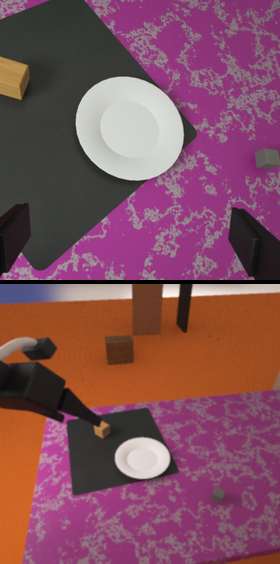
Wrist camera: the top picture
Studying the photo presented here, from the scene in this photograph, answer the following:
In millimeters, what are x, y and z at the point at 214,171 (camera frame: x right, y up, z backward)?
(110, -47, -425)

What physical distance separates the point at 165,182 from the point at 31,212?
0.174m

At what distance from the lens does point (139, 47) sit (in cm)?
46.3

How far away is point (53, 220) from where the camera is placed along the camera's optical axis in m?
0.334

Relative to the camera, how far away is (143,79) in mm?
443

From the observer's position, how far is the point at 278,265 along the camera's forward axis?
9.3 cm

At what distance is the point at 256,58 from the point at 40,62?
38.6 cm

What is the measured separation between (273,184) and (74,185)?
0.304 m

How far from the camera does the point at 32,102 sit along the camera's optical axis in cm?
37.6

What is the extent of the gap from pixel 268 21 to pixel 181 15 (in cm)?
20.2

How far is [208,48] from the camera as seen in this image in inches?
20.04

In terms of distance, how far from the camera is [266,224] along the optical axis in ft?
1.380

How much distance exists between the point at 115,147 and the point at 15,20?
23.3cm

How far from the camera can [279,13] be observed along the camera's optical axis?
24.01 inches

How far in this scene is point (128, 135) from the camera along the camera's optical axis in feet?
1.306

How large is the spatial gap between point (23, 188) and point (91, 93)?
15.0 cm

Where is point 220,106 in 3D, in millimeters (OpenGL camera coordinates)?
(131, 55, -471)

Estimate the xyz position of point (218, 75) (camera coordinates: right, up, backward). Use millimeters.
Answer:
(134, 111, -494)
